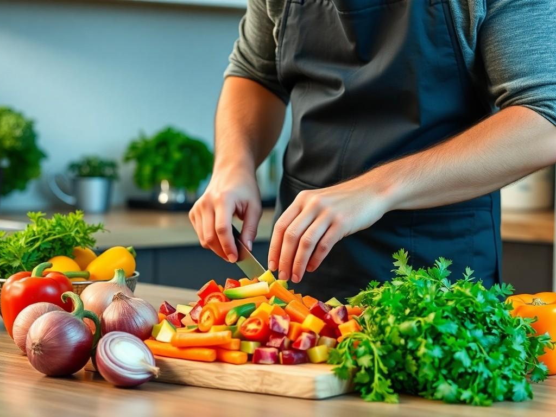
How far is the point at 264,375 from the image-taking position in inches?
42.4

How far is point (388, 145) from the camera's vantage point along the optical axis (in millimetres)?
1629

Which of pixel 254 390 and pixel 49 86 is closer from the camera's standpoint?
pixel 254 390

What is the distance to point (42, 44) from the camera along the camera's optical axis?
3229mm

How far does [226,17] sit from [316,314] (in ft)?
8.56

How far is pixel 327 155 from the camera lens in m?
1.71

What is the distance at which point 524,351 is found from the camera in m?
1.06

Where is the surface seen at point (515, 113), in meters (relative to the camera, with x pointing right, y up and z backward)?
(0.34, 0.14, -1.40)

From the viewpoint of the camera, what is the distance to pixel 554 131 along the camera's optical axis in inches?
54.8

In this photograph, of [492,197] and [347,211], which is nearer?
[347,211]

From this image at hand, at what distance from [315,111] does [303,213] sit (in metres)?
0.49

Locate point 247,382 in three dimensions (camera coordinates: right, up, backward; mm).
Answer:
(-33, -193, -1088)

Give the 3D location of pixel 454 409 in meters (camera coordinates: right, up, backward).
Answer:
(0.18, -0.21, -1.01)

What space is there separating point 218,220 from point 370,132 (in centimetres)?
32

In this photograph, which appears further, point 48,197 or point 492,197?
point 48,197

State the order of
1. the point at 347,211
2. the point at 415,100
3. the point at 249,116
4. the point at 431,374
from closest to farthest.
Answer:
the point at 431,374 < the point at 347,211 < the point at 415,100 < the point at 249,116

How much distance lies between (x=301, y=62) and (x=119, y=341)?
2.56 ft

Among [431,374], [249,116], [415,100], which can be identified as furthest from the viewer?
[249,116]

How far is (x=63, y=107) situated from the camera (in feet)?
10.8

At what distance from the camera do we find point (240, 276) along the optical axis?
287cm

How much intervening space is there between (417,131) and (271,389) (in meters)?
0.67

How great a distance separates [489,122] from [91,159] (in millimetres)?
2039

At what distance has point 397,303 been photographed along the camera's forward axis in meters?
1.05
